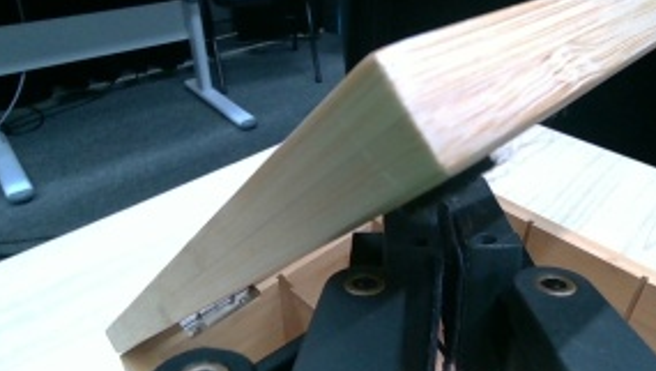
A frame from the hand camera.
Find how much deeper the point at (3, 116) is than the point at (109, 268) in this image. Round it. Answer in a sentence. From the viewpoint, the point at (3, 116) is farther than the point at (109, 268) by approximately 155 centimetres.
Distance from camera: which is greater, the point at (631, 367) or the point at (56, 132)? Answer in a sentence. Comparing the point at (631, 367) with the point at (56, 132), the object at greater depth is the point at (56, 132).
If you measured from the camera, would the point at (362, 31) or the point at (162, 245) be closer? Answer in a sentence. Between the point at (362, 31) and the point at (162, 245), the one more in the foreground is the point at (162, 245).
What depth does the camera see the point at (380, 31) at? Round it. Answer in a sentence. The camera sees the point at (380, 31) at a depth of 138 centimetres.
